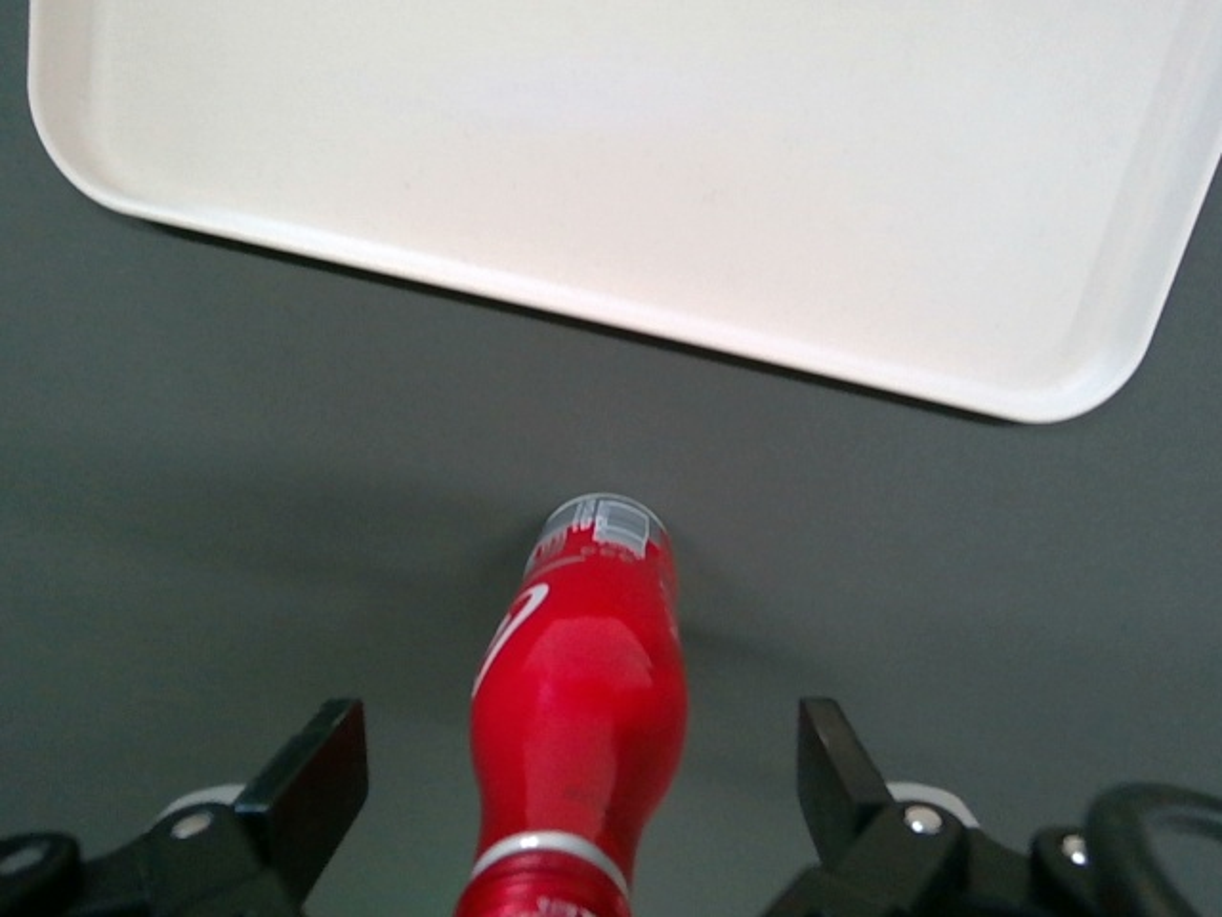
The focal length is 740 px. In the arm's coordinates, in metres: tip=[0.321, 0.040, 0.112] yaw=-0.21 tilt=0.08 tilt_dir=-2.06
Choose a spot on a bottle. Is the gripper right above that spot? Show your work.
Bottle: pixel (577, 700)
Going straight down, the gripper lands at: (574, 711)
Error right in the image ≈ 0.000 m
Error up in the image ≈ 0.001 m
Image right, in the arm's axes = (cos(yaw), sin(yaw)) = (cos(-0.21), sin(-0.21)) = (0.978, -0.208)
Image up, in the arm's axes = (-sin(yaw), cos(yaw)) = (0.208, 0.978)
Move = error right × image right + error up × image up = 0.000 × (0.978, -0.208) + 0.001 × (0.208, 0.978) = (0.000, 0.001) m
Goal = tip + move = (0.321, 0.040) + (0.000, 0.001) = (0.321, 0.041) m
Length of the move = √(0.000² + 0.001²) = 0.001 m
Lined up (within 0.02 m)? 0.001 < 0.02, so yes
